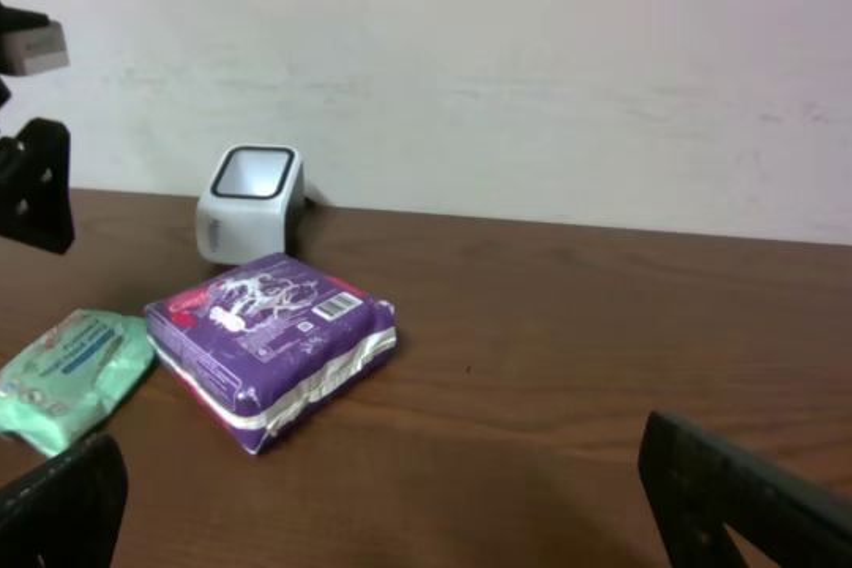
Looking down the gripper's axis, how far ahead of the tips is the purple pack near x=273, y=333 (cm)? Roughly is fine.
Approximately 20 cm.
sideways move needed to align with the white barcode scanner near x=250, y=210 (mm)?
That's 111 mm to the left.
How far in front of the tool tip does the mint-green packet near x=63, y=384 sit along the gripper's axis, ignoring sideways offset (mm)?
That'd be 185 mm.
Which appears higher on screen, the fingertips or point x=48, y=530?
The fingertips are higher in the camera image.
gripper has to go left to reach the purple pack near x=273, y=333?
yes
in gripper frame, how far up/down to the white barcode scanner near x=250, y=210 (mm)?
Move 64 mm down.
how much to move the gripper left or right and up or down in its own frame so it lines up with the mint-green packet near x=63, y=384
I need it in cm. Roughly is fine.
Shift 19 cm to the left and 12 cm down.
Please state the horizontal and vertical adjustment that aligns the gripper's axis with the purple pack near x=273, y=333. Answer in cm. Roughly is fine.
Aligning the claw with the purple pack near x=273, y=333 in the tool frame takes 6 cm to the left and 9 cm down.
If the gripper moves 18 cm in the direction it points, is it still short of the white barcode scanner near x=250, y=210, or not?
yes
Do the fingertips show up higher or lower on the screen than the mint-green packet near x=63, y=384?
In the photo, the fingertips appear lower than the mint-green packet near x=63, y=384.
